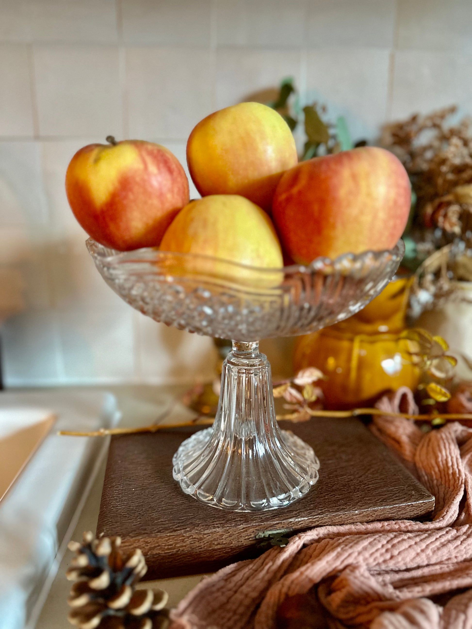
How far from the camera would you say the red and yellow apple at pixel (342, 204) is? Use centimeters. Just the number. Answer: 36.5
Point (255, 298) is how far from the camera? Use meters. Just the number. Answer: 0.364
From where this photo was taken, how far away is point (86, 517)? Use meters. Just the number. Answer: 0.476
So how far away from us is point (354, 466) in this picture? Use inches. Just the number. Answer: 19.0
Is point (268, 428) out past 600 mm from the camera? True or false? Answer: False.
